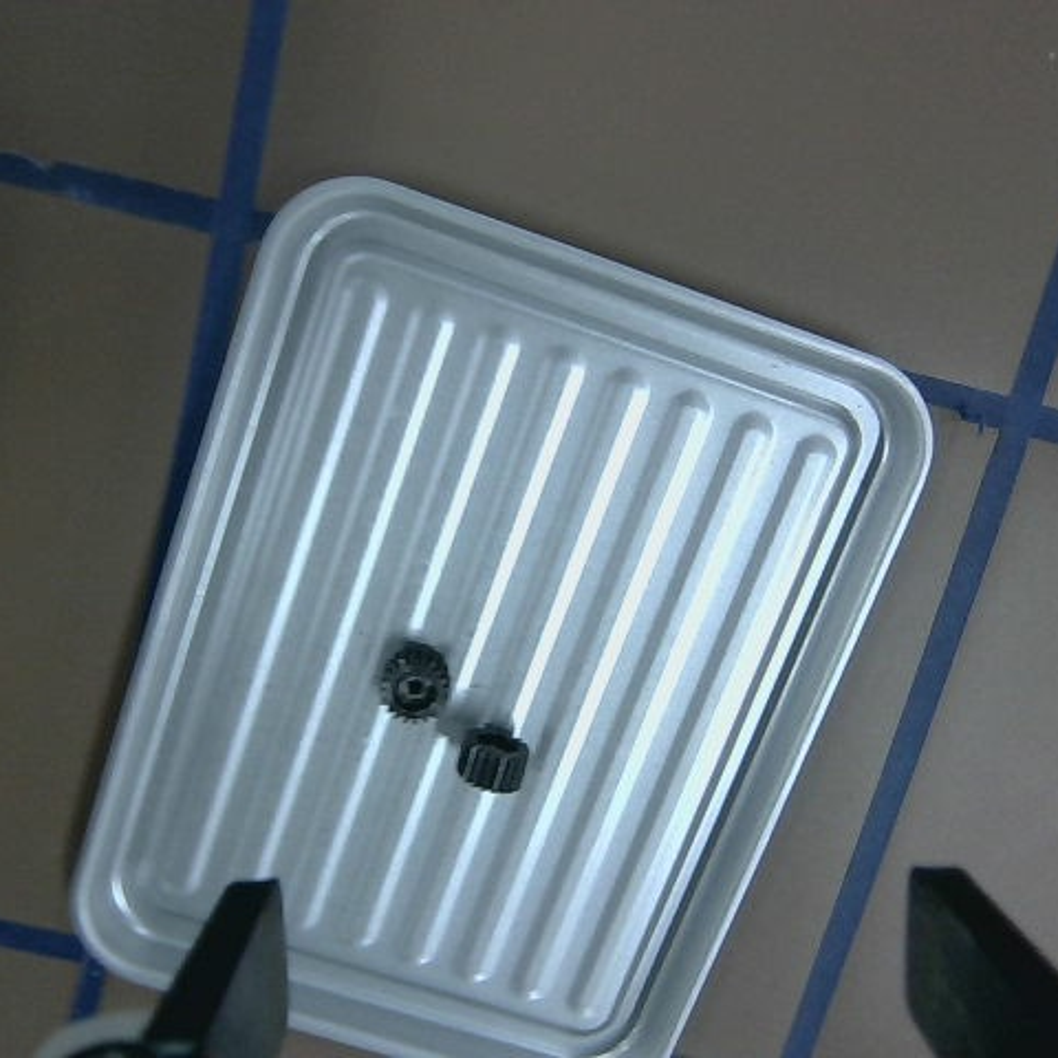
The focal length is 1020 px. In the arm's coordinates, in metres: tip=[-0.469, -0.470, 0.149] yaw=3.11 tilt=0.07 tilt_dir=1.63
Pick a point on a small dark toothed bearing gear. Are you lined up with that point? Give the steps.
Small dark toothed bearing gear: pixel (413, 673)
Going straight down, the gripper lands at: (551, 640)
Error right in the image ≈ -0.042 m
Error up in the image ≈ -0.006 m
Image right, in the arm's axes = (cos(yaw), sin(yaw)) = (cos(3.11), sin(3.11)) = (-1.000, 0.032)
Image up, in the arm's axes = (-sin(yaw), cos(yaw)) = (-0.032, -1.000)
Move = error right × image right + error up × image up = -0.042 × (-1.000, 0.032) + (-0.006) × (-0.032, -1.000) = (0.042, 0.005) m
New position = tip + move = (-0.469, -0.470) + (0.042, 0.005) = (-0.427, -0.465) m
Distance to move = √(0.042² + 0.005²) = 0.042 m
Lined up (within 0.02 m)? 0.042 ≥ 0.02, so no
